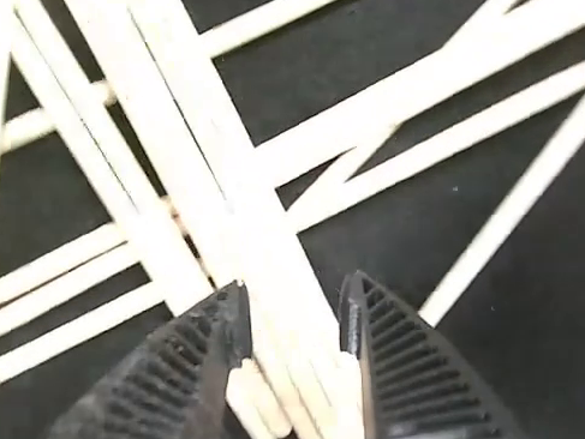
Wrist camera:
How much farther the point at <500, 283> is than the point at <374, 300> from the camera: 3.8 centimetres.
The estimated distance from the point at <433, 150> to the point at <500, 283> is 4.5 centimetres.
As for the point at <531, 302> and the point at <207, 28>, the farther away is the point at <531, 302>.
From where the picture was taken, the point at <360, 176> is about 14.7 centimetres away.
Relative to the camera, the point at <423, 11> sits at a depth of 14.1 centimetres.
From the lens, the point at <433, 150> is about 14.9 centimetres away.
